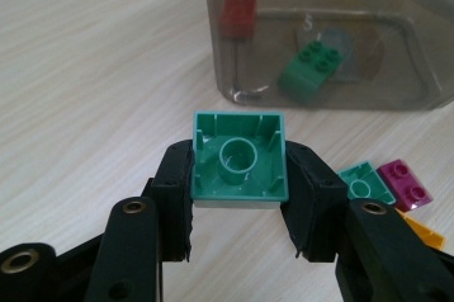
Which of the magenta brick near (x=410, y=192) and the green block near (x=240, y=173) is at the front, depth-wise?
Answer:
the green block
